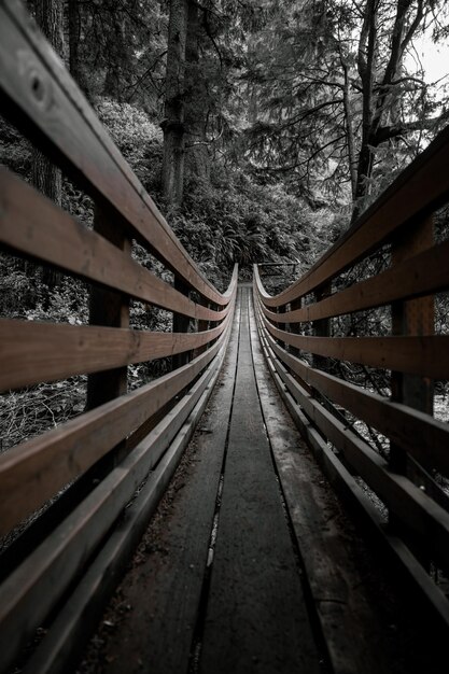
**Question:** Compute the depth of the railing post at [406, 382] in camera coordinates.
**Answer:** 1348 millimeters

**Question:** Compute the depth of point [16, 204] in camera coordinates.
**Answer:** 826 millimeters

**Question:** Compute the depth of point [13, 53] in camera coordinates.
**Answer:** 792 millimeters

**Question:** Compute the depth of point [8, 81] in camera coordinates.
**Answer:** 784 millimeters

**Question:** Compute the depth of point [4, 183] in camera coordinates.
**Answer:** 799 millimeters

